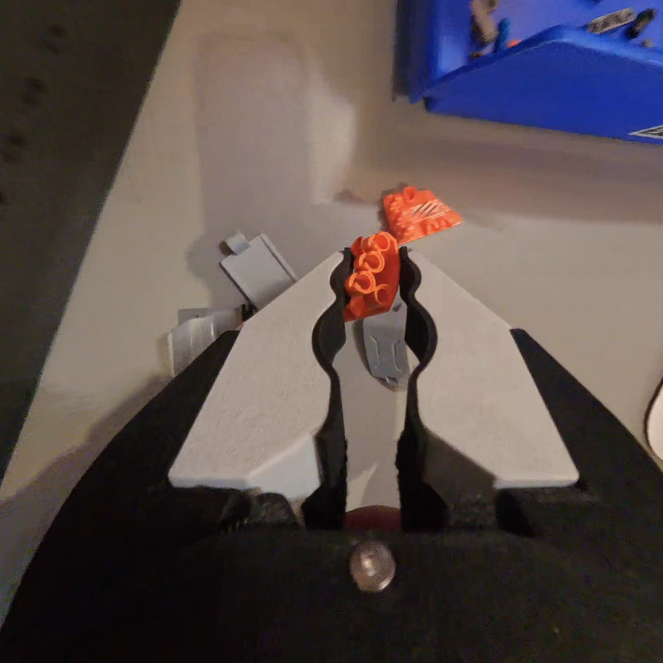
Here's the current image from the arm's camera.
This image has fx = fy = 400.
larger camera distance the spot at (182, 395) or the spot at (662, 420): the spot at (662, 420)
the spot at (625, 466) range from camera: 6 cm
camera range to the spot at (597, 365): 24 cm
distance from camera to the spot at (617, 94): 13 cm
greater camera distance (the spot at (245, 336), the spot at (65, 488)): the spot at (65, 488)
Euclidean distance the spot at (625, 466) to the spot at (662, 420): 26 cm
Euclidean distance the spot at (182, 395) to the spot at (617, 94): 18 cm
